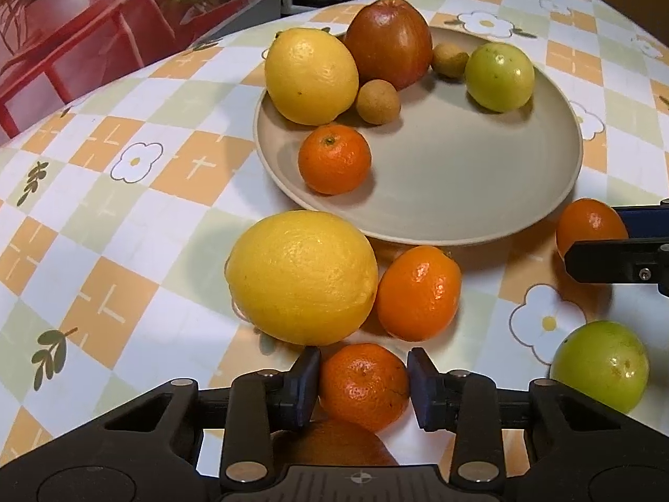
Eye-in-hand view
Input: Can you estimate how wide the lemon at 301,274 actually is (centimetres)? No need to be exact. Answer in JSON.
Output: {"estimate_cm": 6}
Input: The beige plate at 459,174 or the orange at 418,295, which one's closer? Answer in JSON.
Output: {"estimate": "orange"}
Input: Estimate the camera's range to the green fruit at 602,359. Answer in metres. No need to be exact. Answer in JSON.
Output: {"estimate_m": 0.13}
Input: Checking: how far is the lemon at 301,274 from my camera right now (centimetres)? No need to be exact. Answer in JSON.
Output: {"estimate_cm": 14}
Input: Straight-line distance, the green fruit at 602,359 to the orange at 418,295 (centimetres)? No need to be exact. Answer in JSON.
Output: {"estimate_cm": 8}
